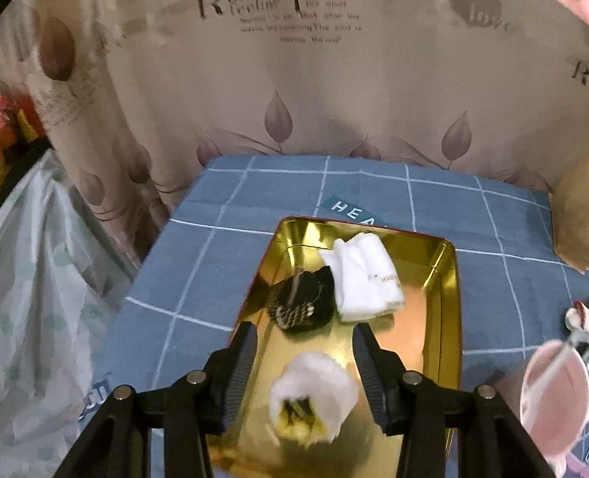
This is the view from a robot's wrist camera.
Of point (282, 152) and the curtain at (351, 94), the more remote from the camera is point (282, 152).
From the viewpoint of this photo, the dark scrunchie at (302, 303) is 21.5 cm away.
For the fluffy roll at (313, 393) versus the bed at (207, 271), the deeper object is the bed.
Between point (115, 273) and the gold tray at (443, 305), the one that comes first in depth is the gold tray at (443, 305).
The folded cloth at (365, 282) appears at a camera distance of 21.3 cm.
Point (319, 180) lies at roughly 36.5 cm from the camera.
